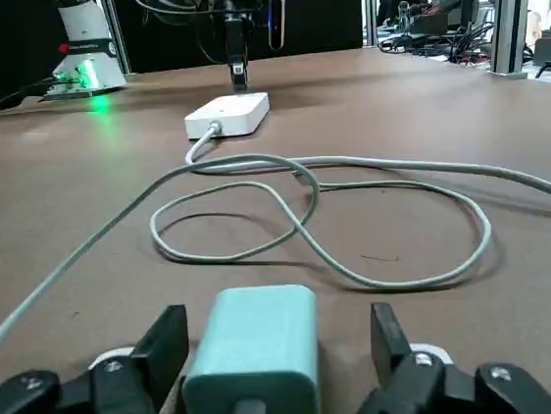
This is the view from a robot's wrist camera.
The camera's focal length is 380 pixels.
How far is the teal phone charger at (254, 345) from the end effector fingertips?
3.2 cm.

